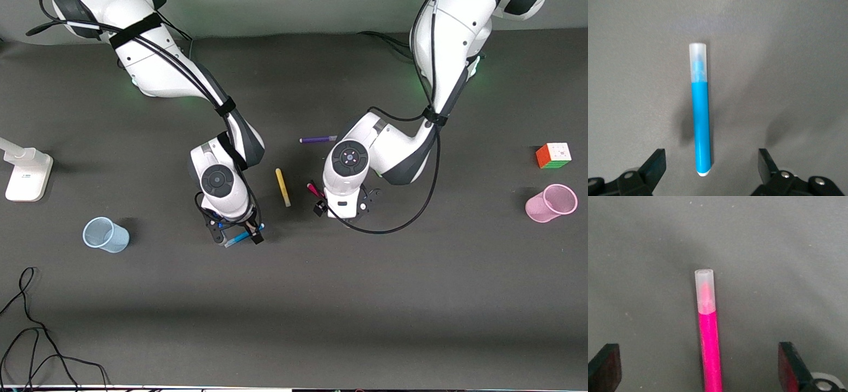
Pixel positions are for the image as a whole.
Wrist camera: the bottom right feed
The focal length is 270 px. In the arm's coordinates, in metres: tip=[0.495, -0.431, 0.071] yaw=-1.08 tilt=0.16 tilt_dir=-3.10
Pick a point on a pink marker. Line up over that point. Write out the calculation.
Pink marker: pixel (708, 348)
Where the gripper would land: (710, 314)
Gap right in the picture ≈ -0.002 m
Gap up in the picture ≈ -0.032 m
Picture right, in the arm's axes = (cos(yaw), sin(yaw)) = (cos(-1.08), sin(-1.08)) = (0.471, -0.882)
Picture up, in the arm's axes = (-sin(yaw), cos(yaw)) = (0.882, 0.471)
Move = gap right · picture right + gap up · picture up = -0.002 · (0.471, -0.882) + (-0.032) · (0.882, 0.471) = (-0.029, -0.013) m
New position = tip + move = (0.495, -0.431) + (-0.029, -0.013) = (0.466, -0.444) m
Length of the move = √((-0.029)² + (-0.013)²) = 0.032 m
Lined up before moving (within 0.02 m)? 0.032 ≥ 0.02, so no
